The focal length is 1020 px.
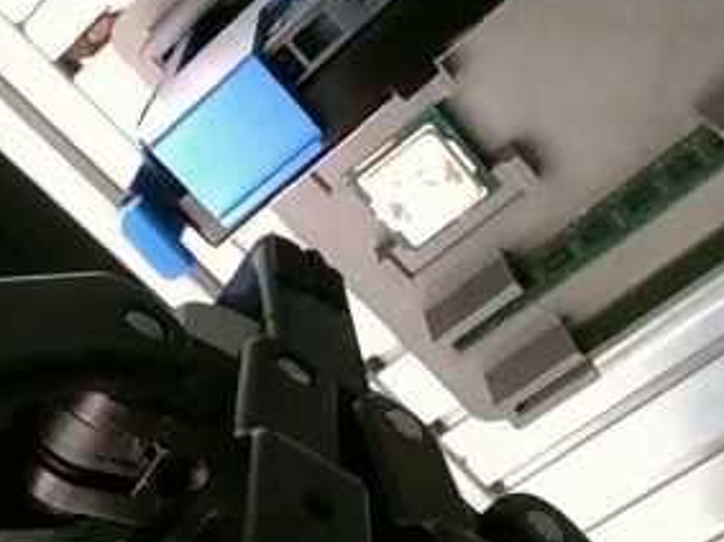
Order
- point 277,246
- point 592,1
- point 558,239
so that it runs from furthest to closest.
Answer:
point 558,239, point 592,1, point 277,246

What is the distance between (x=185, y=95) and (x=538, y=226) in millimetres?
194

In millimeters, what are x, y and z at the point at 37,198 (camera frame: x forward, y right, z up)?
(1217, -400, 92)

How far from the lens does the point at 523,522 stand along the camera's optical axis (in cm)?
12.4

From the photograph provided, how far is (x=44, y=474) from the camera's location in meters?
0.11

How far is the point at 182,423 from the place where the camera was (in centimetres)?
11.4

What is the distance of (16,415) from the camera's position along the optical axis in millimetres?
105

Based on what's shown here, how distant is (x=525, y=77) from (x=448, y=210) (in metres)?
0.05

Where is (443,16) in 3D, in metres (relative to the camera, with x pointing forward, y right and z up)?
(0.185, 0.013, 0.044)

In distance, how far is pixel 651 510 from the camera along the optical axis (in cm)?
43.5

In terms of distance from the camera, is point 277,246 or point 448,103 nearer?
point 277,246

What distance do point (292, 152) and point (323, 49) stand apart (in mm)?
19

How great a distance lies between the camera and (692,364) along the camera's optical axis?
1.335 feet

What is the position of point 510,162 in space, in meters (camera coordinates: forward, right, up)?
(0.345, 0.047, 0.034)

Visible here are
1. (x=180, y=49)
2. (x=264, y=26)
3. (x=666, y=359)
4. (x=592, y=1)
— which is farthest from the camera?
(x=666, y=359)

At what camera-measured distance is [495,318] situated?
14.02 inches

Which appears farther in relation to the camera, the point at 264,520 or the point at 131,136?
the point at 131,136

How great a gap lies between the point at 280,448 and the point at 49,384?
0.96 inches

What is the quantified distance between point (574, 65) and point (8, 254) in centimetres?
103.4

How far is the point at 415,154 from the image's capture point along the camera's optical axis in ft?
1.11

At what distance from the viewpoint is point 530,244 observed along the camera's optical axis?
0.37 meters

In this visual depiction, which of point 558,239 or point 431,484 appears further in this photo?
point 558,239

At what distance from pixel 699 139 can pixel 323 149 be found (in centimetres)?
19.6
